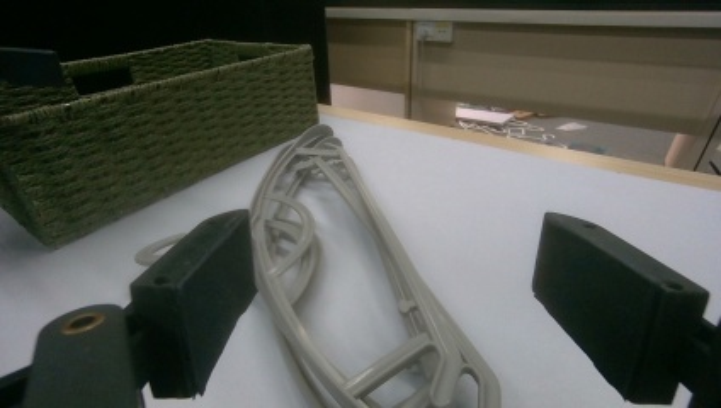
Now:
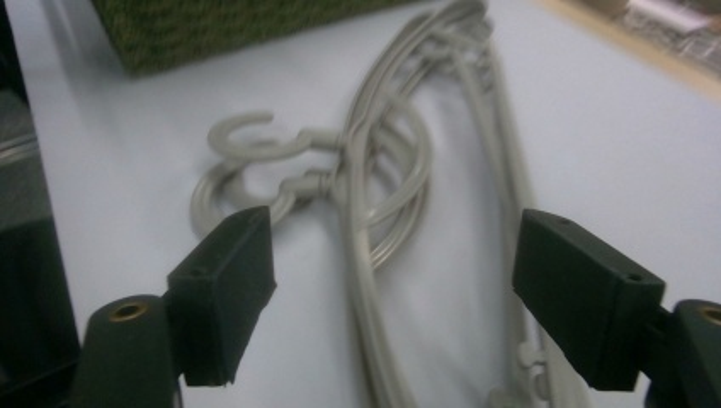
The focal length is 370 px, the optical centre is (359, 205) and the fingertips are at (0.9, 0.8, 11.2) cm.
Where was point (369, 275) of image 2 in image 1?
[289, 308]
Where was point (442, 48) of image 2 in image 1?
[308, 160]
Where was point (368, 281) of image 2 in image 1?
[289, 311]
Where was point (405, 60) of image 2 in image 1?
[282, 175]
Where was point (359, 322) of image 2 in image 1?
[288, 340]
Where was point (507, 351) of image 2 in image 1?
[407, 329]
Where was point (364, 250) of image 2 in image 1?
[280, 293]
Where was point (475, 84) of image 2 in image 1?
[337, 176]
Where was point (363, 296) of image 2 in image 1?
[287, 322]
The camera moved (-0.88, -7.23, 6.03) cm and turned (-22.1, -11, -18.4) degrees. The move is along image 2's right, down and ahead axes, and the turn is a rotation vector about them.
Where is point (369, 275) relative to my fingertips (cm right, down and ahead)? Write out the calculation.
In image 1: (289, 308)
Lens distortion: small
With the camera's turn undone = (289, 308) rotated by (22.1, 11, 18.4) degrees = (356, 149)
Parallax in y = 149 - 275 = -126 px
Pixels from centre = 149 - 205 = -56 px
Depth = (focal length * move down - pixels from centre * move ahead) / parallax = (370 * (-7.23) - (-56) * 6.03) / (-126) = (-2675.1 - (-337.68)) / (-126) = -2337.42 / (-126) = 18.6 cm
Right of the camera = (x - centre x) * depth / focal length = (369 - 359) * 18.6 / 370 = 0.5 cm
Down from the camera = (y - centre y) * depth / focal length = (275 - 205) * 18.6 / 370 = 3.5 cm
Offset = (right, down, depth) - fingertips = (0.5, 3.5, 18.6) - (0.9, 0.8, 11.2) = (-0.4, 2.7, 7.4) cm
Between the fingers? no
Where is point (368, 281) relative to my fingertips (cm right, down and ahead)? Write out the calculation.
In image 1: (289, 311)
Lens distortion: small
With the camera's turn undone = (289, 311) rotated by (22.1, 11, 18.4) degrees = (355, 152)
Parallax in y = 152 - 281 = -129 px
Pixels from centre = 152 - 205 = -53 px
Depth = (focal length * move down - pixels from centre * move ahead) / parallax = (370 * (-7.23) - (-53) * 6.03) / (-129) = (-2675.1 - (-319.59)) / (-129) = -2355.51 / (-129) = 18.3 cm
Right of the camera = (x - centre x) * depth / focal length = (368 - 359) * 18.3 / 370 = 0.4 cm
Down from the camera = (y - centre y) * depth / focal length = (281 - 205) * 18.3 / 370 = 3.8 cm
Offset = (right, down, depth) - fingertips = (0.4, 3.8, 18.3) - (0.9, 0.8, 11.2) = (-0.5, 3.0, 7.1) cm
Between the fingers? no
